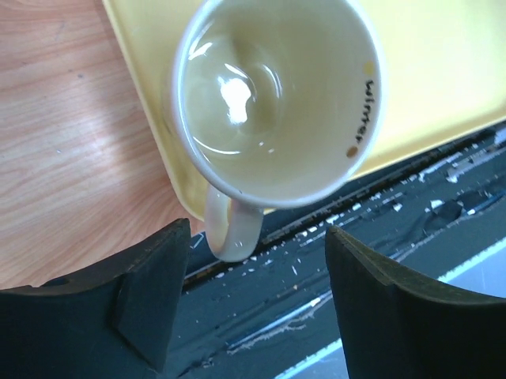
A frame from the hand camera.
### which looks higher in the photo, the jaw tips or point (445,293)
the jaw tips

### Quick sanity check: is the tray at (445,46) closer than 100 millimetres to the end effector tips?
no

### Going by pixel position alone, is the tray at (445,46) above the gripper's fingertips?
yes

